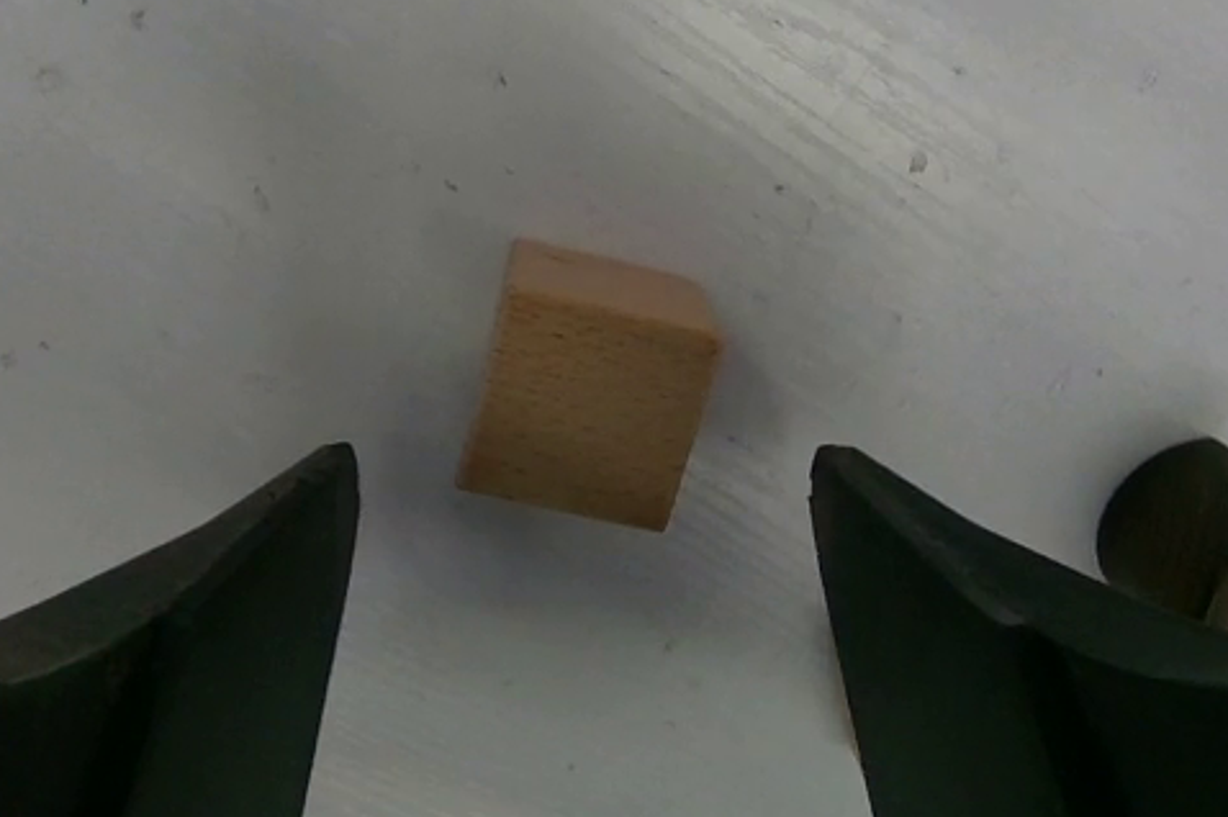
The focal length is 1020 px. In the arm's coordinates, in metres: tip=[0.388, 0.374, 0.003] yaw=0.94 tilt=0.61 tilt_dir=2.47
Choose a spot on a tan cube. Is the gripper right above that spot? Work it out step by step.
Tan cube: pixel (610, 345)
Spot straight below the gripper: (594, 445)
Gap right in the picture ≈ 0.002 m
Gap up in the picture ≈ 0.020 m
Picture right, in the arm's axes = (cos(yaw), sin(yaw)) = (cos(0.94), sin(0.94)) = (0.590, 0.808)
Picture up, in the arm's axes = (-sin(yaw), cos(yaw)) = (-0.808, 0.590)
Move = gap right · picture right + gap up · picture up = 0.002 · (0.590, 0.808) + 0.020 · (-0.808, 0.590) = (-0.015, 0.013) m
Target = tip + move = (0.388, 0.374) + (-0.015, 0.013) = (0.373, 0.387) m
Distance to move = √((-0.015)² + 0.013²) = 0.01985 m
Lined up (within 0.02 m)? 0.01985 < 0.02, so yes
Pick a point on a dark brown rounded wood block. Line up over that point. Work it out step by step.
Dark brown rounded wood block: pixel (1208, 538)
Spot straight below the gripper: (594, 445)
Gap right in the picture ≈ 0.092 m
Gap up in the picture ≈ -0.014 m
Picture right, in the arm's axes = (cos(yaw), sin(yaw)) = (cos(0.94), sin(0.94)) = (0.590, 0.808)
Picture up, in the arm's axes = (-sin(yaw), cos(yaw)) = (-0.808, 0.590)
Move = gap right · picture right + gap up · picture up = 0.092 · (0.590, 0.808) + (-0.014) · (-0.808, 0.590) = (0.066, 0.066) m
Target = tip + move = (0.388, 0.374) + (0.066, 0.066) = (0.454, 0.440) m
Distance to move = √(0.066² + 0.066²) = 0.093 m
Lined up before moving (within 0.02 m)? 0.093 ≥ 0.02, so no
